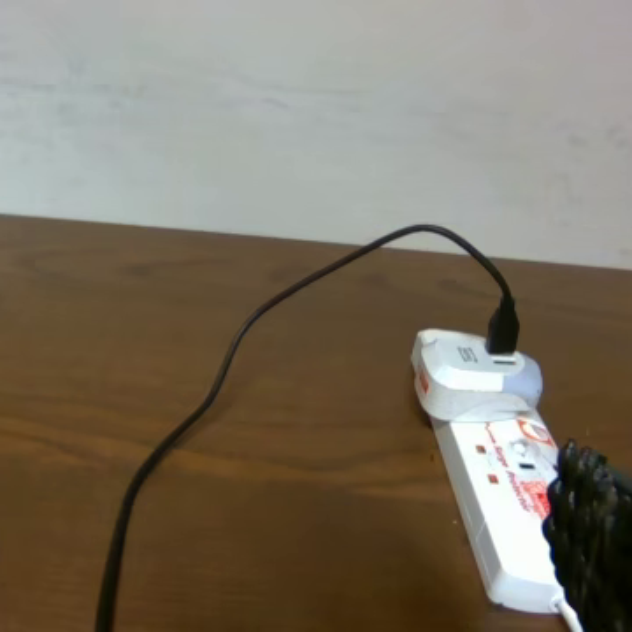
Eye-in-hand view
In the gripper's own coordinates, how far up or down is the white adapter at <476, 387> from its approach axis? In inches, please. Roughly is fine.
down by 4
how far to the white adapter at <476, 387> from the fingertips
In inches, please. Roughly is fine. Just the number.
10
